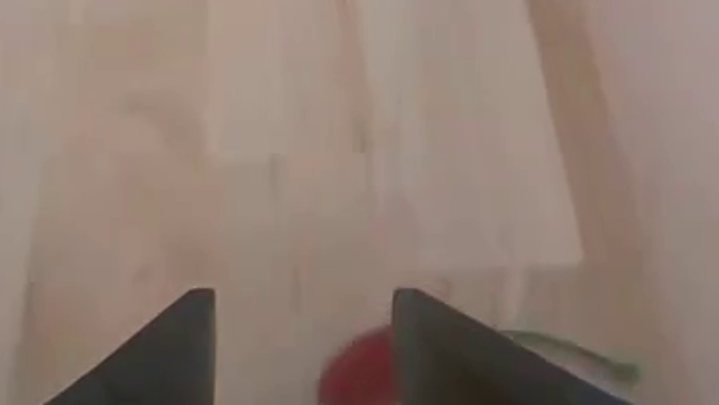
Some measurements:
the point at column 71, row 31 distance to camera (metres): 0.194
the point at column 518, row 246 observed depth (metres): 0.165
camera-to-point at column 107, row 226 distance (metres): 0.167
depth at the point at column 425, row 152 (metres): 0.176
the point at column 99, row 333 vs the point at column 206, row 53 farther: point at column 206, row 53
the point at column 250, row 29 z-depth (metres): 0.193
